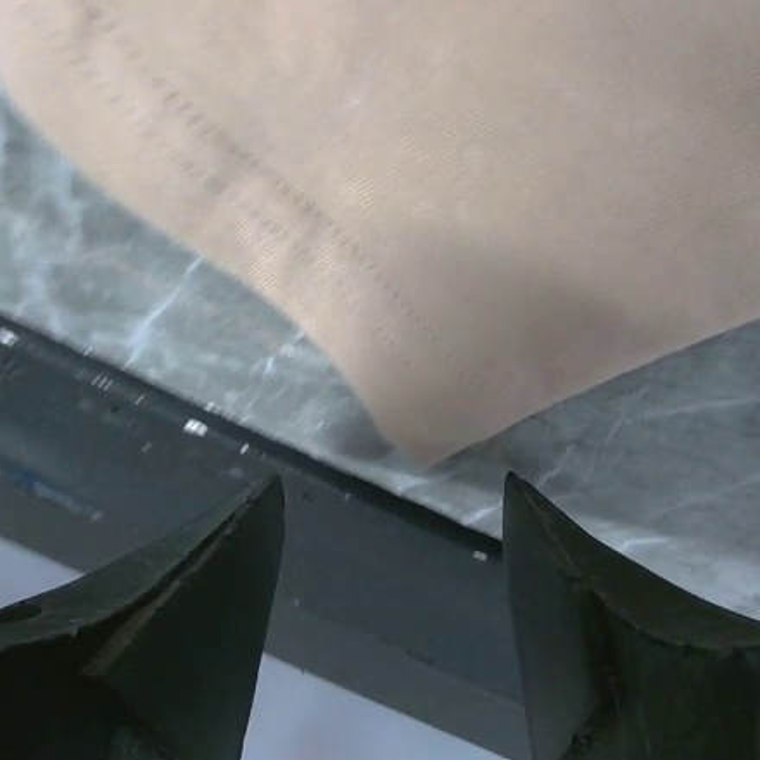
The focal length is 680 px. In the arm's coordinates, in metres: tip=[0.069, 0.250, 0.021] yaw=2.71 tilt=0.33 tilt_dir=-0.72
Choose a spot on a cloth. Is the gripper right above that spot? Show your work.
Cloth: pixel (506, 201)
Going straight down, the gripper lands at: (405, 459)
Gap right in the image ≈ 0.018 m
Gap up in the image ≈ 0.067 m
Image right, in the arm's axes = (cos(yaw), sin(yaw)) = (cos(2.71), sin(2.71)) = (-0.908, 0.418)
Image up, in the arm's axes = (-sin(yaw), cos(yaw)) = (-0.418, -0.908)
Move = gap right × image right + gap up × image up = 0.018 × (-0.908, 0.418) + 0.067 × (-0.418, -0.908) = (-0.044, -0.053) m
New position = tip + move = (0.069, 0.250) + (-0.044, -0.053) = (0.025, 0.197) m
Length of the move = √((-0.044)² + (-0.053)²) = 0.069 m
Lined up (within 0.02 m)? 0.069 ≥ 0.02, so no
